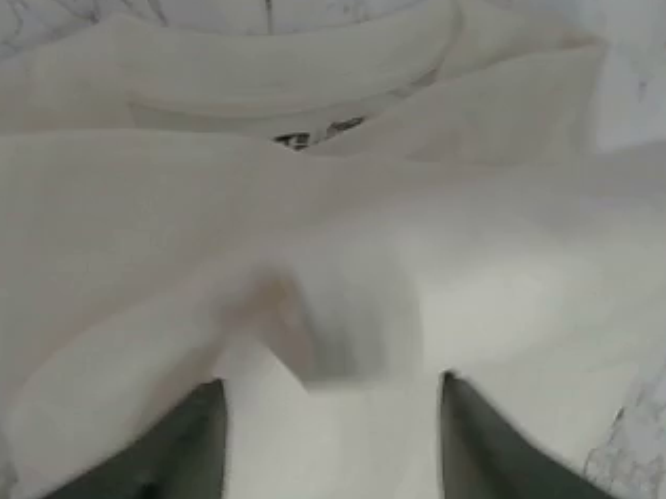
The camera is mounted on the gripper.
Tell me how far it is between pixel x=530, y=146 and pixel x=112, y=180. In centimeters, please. 19.8 cm.
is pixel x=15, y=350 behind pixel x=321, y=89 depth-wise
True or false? False.
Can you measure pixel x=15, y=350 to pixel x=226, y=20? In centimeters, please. 14.0 cm.
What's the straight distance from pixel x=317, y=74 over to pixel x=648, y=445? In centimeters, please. 30.0 cm.
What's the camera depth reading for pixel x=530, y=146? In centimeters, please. 38.5 cm.
